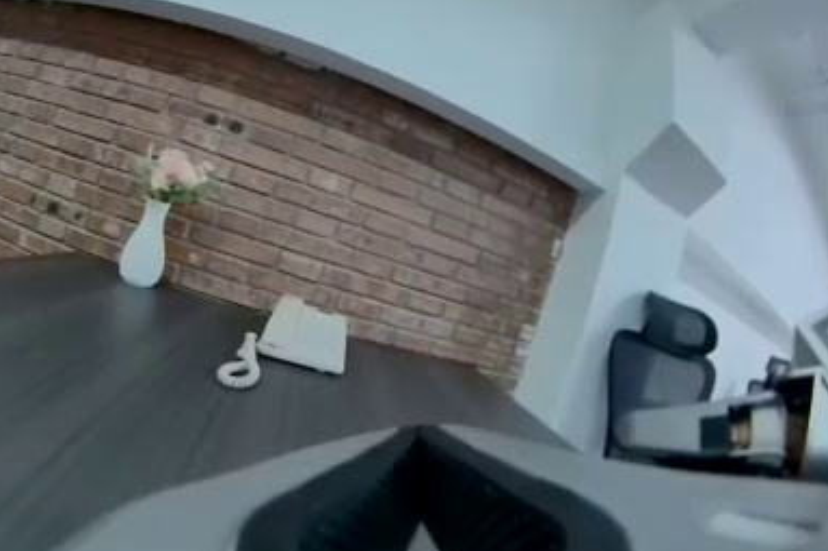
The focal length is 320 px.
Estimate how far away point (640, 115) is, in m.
0.858
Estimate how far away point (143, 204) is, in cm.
72.1
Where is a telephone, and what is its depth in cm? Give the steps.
Location: (303, 336)
Opposite edges: (268, 322), (345, 344)
Apparent size = √((345 - 268)² + (344 - 322)²) = 80 px
Actual size ≈ 16.7 cm
Distance from the camera = focal length · actual size / apparent size = 320 · 16.7 / 80 = 66.8 cm
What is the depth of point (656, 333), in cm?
86.9
